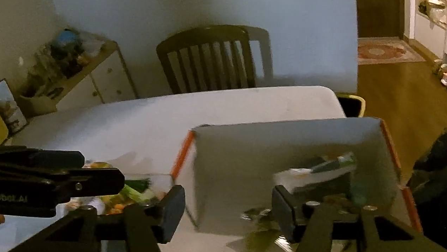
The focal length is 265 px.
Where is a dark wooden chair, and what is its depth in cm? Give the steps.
Pixel: (209, 61)
Endpoints: (160, 62), (252, 55)
Size in pixels = √((252 - 160)² + (62 - 55)²) = 92 px
True size ≈ 43.5 cm
Distance from the camera = focal length × true size / size in pixels = 265 × 43.5 / 92 = 125.3 cm
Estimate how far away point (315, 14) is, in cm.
112.1
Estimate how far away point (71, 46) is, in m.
1.191
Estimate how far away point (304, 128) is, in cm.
34.6
